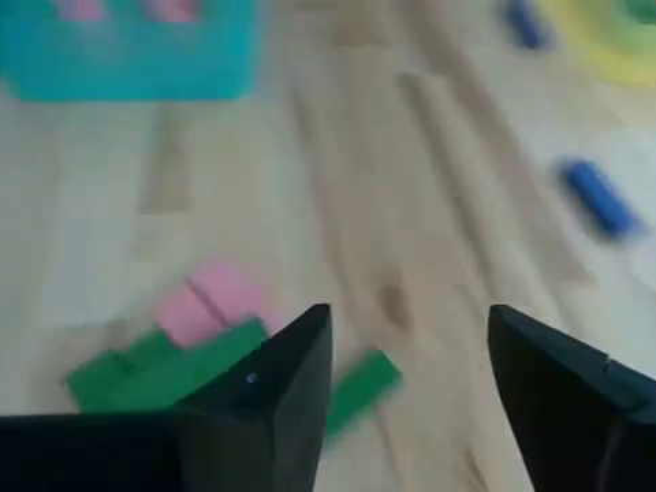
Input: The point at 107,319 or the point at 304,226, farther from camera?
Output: The point at 304,226.
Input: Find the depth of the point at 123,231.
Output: 11.5 inches.
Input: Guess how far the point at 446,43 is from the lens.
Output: 17.1 inches.
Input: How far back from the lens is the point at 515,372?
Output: 3.4 inches.
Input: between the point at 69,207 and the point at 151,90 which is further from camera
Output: The point at 151,90.
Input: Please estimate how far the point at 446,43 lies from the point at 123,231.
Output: 13.6 inches.
